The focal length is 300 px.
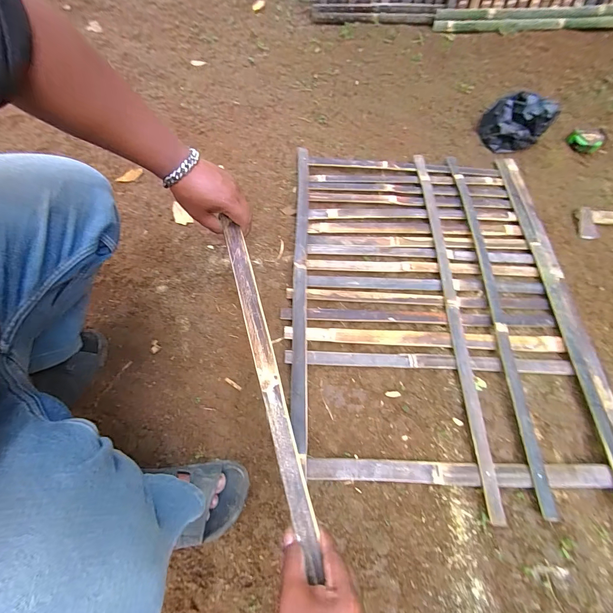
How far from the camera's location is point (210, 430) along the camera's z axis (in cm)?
57.6

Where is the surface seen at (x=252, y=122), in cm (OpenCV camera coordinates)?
(-17.8, -60.6, 97.8)

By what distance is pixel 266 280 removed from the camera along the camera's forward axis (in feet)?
2.37

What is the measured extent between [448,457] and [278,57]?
142.4 cm

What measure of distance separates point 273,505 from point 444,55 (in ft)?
5.24

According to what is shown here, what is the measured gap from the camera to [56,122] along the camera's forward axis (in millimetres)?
325

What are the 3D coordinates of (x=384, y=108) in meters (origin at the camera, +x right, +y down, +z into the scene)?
(0.267, -0.677, 1.011)

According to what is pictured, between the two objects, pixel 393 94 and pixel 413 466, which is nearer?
pixel 413 466

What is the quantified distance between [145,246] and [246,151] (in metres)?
0.42

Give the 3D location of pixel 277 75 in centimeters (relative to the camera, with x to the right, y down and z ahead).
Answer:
(-10.7, -84.5, 108.4)

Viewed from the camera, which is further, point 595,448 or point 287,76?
point 287,76

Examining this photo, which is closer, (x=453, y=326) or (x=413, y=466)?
(x=413, y=466)

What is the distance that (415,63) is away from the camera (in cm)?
112.6

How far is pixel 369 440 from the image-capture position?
0.58 m

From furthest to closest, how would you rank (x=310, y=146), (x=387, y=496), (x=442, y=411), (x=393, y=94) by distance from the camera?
(x=393, y=94) → (x=310, y=146) → (x=442, y=411) → (x=387, y=496)

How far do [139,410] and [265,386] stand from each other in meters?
0.36

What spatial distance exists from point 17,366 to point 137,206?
57.6 cm

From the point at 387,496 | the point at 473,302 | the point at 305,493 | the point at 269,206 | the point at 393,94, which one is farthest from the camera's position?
the point at 393,94

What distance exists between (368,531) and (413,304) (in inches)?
18.03

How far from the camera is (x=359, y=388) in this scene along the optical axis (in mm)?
619

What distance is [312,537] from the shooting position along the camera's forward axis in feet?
1.10

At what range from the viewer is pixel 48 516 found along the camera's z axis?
6.30 inches

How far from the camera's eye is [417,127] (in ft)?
3.19
